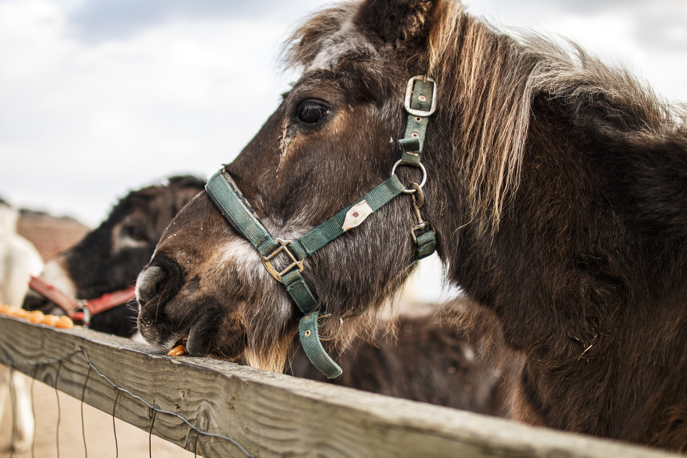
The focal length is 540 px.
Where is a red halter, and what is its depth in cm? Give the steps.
Position in the image: (84, 305)
Opposite edges: (29, 286), (135, 297)
Size in pixels = sqrt((135 - 29)^2 + (297 - 286)^2) = 107 px
Real size ≈ 23.7 cm
Depth = focal length * real size / size in pixels = 540 * 23.7 / 107 = 119.6 cm
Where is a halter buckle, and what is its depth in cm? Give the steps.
Position in the image: (276, 253)
Opposite edges: (270, 274), (293, 242)
Size in pixels = sqrt((293 - 270)^2 + (274 - 242)^2) = 39 px
Real size ≈ 4.1 cm
Depth = focal length * real size / size in pixels = 540 * 4.1 / 39 = 56.8 cm
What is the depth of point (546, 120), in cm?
55.1
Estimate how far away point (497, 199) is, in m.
0.527
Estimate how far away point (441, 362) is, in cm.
117.5
